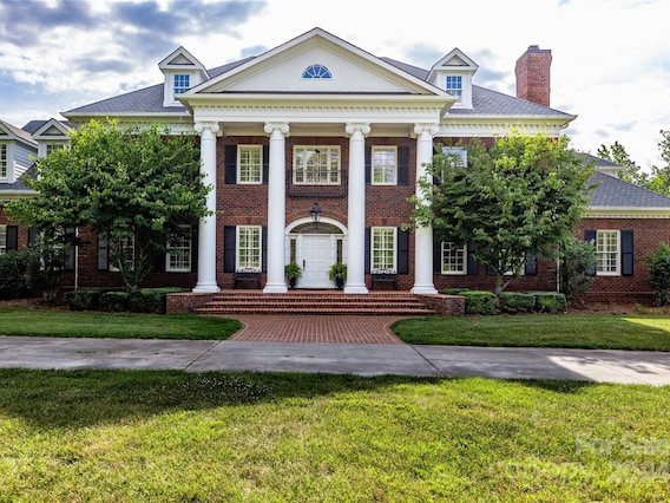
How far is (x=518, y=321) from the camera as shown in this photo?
12876 millimetres

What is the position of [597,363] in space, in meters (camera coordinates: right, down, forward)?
(4.37, 1.86, 7.93)

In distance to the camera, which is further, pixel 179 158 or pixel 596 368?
pixel 179 158

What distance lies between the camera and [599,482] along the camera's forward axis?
343 cm

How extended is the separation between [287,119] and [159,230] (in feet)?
20.1

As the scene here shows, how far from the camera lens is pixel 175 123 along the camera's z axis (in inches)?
733

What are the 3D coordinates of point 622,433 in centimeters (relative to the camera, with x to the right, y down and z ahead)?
(264, 167, 438)

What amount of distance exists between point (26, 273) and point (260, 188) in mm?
9091

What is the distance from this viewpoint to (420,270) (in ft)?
57.5

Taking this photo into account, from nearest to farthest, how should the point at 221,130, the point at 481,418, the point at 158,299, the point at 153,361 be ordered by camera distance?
the point at 481,418 < the point at 153,361 < the point at 158,299 < the point at 221,130

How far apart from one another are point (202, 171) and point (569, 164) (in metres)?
12.8

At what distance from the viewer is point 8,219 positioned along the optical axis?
62.0ft

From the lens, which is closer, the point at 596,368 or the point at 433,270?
the point at 596,368

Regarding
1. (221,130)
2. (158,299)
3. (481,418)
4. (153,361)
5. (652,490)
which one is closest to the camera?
(652,490)

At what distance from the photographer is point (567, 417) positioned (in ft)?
15.6

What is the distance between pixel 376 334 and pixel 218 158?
11.0 metres

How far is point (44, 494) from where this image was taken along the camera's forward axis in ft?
10.0

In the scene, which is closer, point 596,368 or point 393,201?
point 596,368

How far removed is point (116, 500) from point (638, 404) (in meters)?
5.32

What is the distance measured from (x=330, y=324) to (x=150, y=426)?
889 centimetres

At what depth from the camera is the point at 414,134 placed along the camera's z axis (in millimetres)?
17970

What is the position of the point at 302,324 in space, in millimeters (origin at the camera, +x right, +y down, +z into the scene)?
(-896, 1990, 12798)

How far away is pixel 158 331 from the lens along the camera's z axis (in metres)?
10.1
